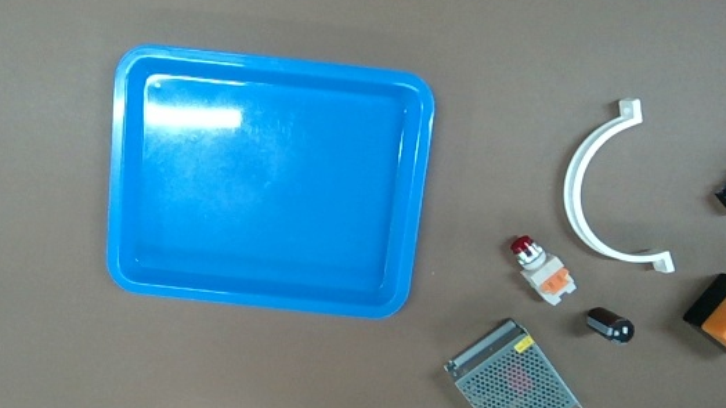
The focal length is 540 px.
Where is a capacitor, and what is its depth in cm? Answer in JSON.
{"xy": [603, 321], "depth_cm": 59.1}
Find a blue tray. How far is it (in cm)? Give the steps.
Location: (268, 174)
Endpoints: (110, 166), (421, 197)
Size in pixels = √((421 − 110)² + (197 − 166)²) = 313 px
Real size ≈ 33.4 cm
Depth = focal length × real size / size in pixels = 540 × 33.4 / 313 = 57.6 cm
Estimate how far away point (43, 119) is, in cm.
58.4
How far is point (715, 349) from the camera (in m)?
0.632
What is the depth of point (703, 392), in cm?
64.1
